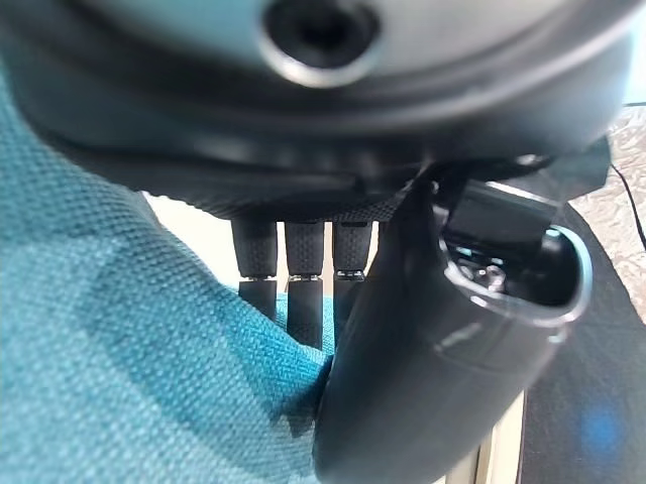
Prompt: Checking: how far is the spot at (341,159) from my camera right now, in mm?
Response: About 60 millimeters

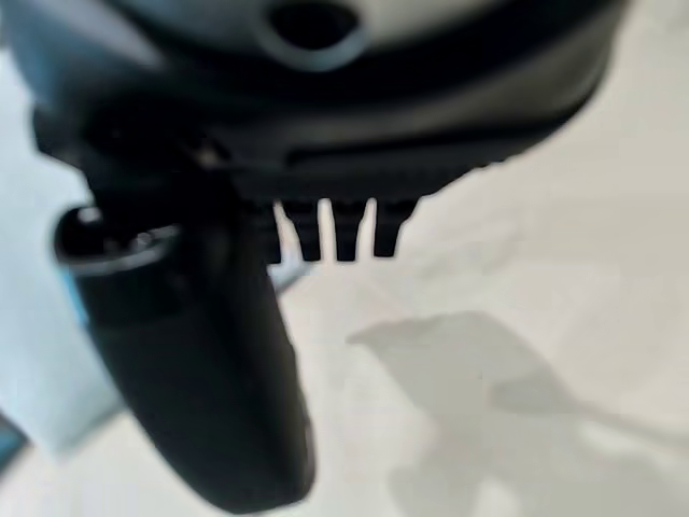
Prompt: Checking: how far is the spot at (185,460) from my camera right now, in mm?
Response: About 73 millimeters

